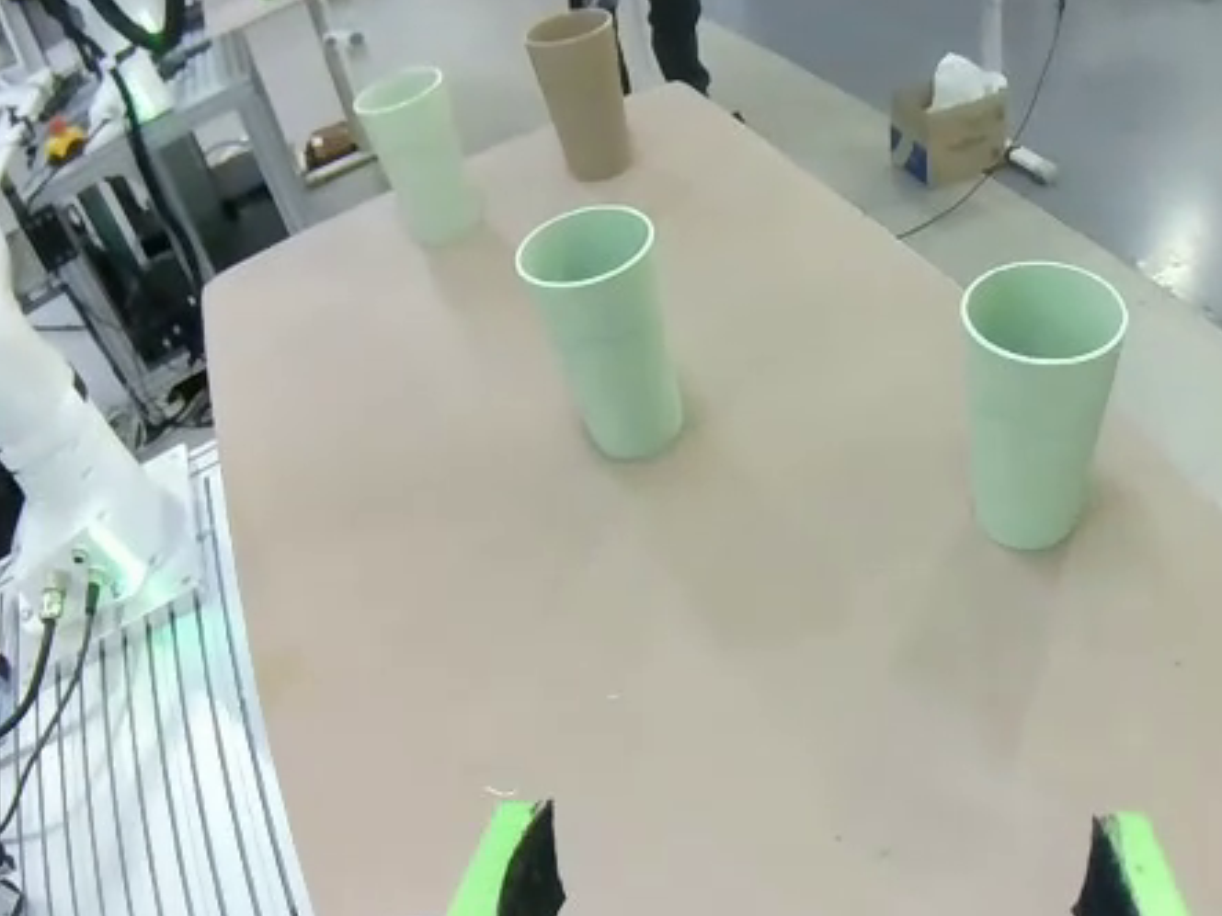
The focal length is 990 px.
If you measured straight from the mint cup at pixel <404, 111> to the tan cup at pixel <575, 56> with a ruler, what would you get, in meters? About 0.170 meters.
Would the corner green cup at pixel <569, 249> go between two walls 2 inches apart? Nope
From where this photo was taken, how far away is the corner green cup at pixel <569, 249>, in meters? 0.630 meters.
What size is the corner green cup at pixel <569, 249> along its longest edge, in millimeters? I make the corner green cup at pixel <569, 249> about 173 millimeters.
